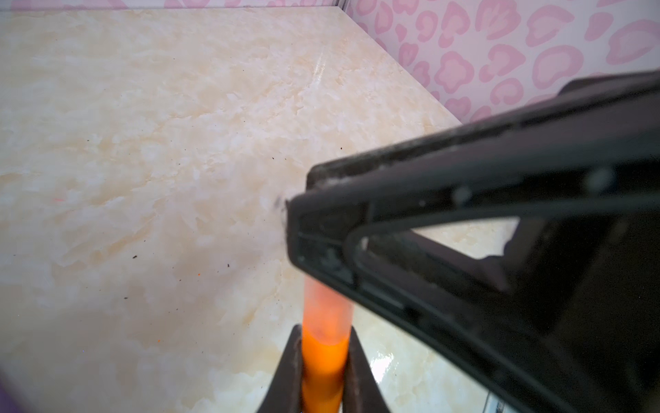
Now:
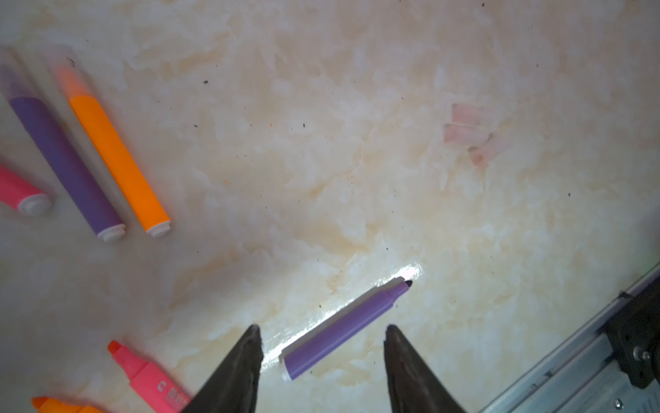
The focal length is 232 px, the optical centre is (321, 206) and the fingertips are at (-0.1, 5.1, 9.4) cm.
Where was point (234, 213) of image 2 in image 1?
[170, 370]
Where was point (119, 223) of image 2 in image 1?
out of view
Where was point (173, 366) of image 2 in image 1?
out of view
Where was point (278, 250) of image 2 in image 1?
[220, 392]
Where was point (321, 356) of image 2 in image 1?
out of view
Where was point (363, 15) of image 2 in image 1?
[261, 173]
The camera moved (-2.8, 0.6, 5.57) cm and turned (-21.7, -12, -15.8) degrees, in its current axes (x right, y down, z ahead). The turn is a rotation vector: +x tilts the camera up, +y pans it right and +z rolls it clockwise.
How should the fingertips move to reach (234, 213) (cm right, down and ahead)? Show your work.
In image 1: (170, 370)
Lens distortion: small, but non-square pixels can throw off triangulation
Depth by eye ~ 17.8 cm
Right of the camera = (x - centre x) * depth / focal length = (234 - 321) * 17.8 / 232 = -6.7 cm
Down from the camera = (y - centre y) * depth / focal length = (213 - 206) * 17.8 / 232 = 0.5 cm
From the fingertips = (right, down, depth) - fingertips = (-6.7, 0.5, 17.8) - (-0.1, 5.1, 9.4) = (-6.6, -4.6, 8.4) cm
Would the fingertips close on that exact spot? no
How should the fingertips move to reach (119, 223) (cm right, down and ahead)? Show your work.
In image 1: out of view, so can't triangulate
Depth by eye ~ 15.4 cm
Right of the camera = (x - centre x) * depth / focal length = (119 - 321) * 15.4 / 232 = -13.4 cm
Down from the camera = (y - centre y) * depth / focal length = (223 - 206) * 15.4 / 232 = 1.1 cm
From the fingertips = (right, down, depth) - fingertips = (-13.4, 1.1, 15.4) - (-0.1, 5.1, 9.4) = (-13.3, -4.0, 6.0) cm
Would the fingertips close on that exact spot? no
